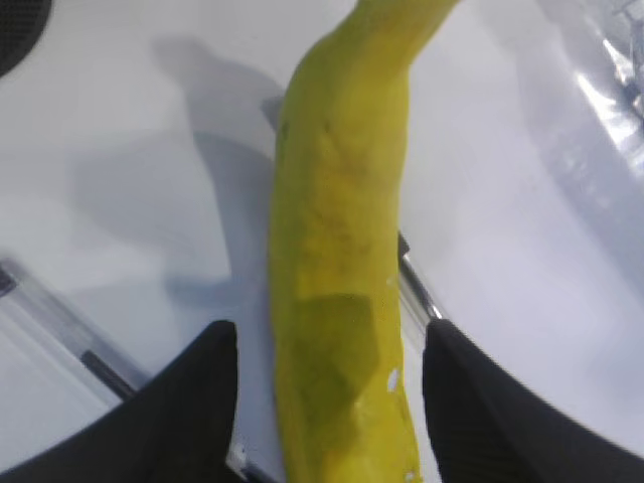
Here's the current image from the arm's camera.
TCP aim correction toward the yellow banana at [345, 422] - Right by 0.4 cm and down by 2.4 cm.
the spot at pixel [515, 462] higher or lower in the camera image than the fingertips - Lower.
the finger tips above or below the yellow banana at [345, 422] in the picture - Above.
